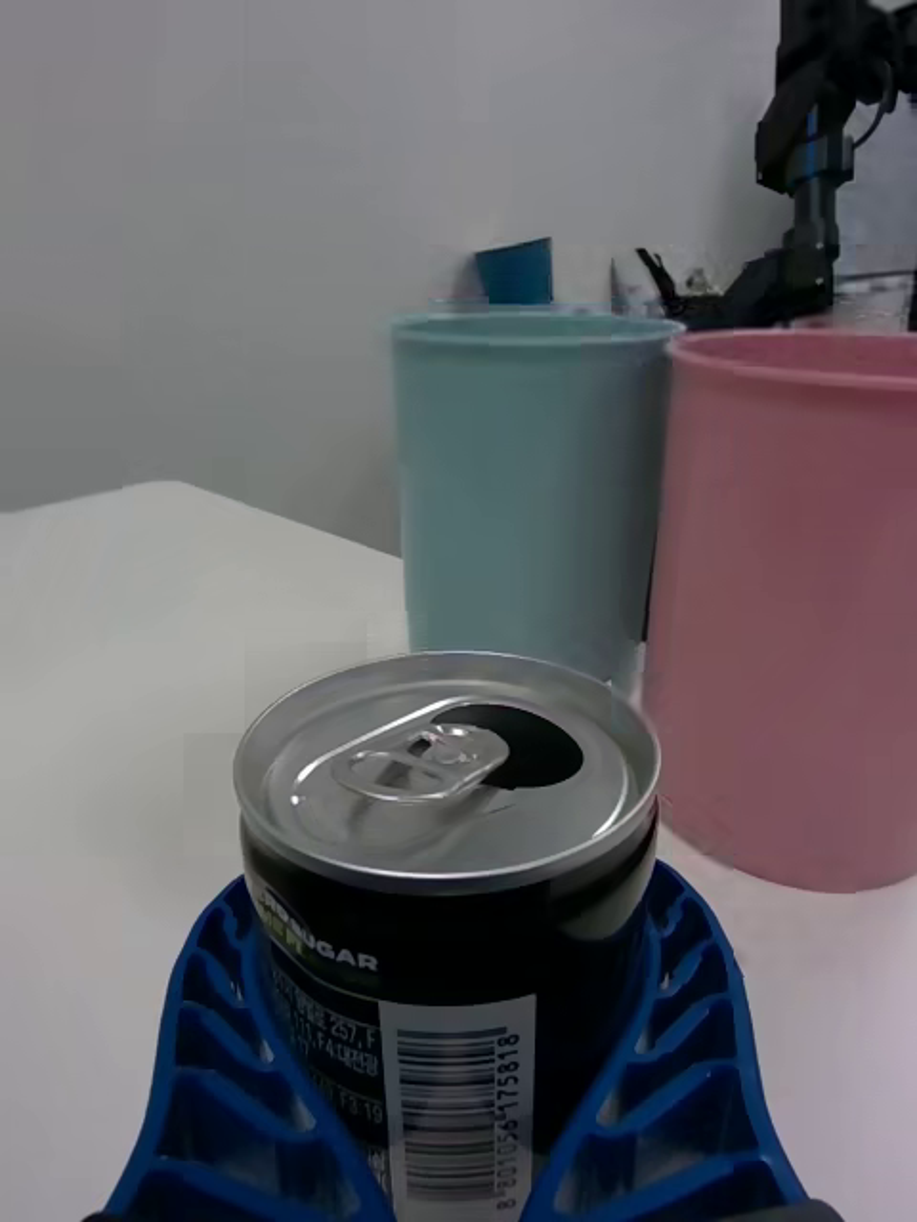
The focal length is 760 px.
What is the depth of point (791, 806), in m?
0.32
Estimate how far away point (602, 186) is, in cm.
222.9
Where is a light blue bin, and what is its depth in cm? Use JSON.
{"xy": [530, 482], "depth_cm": 37.3}
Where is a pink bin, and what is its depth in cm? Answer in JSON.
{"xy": [782, 663], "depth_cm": 29.3}
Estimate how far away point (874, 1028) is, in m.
0.27
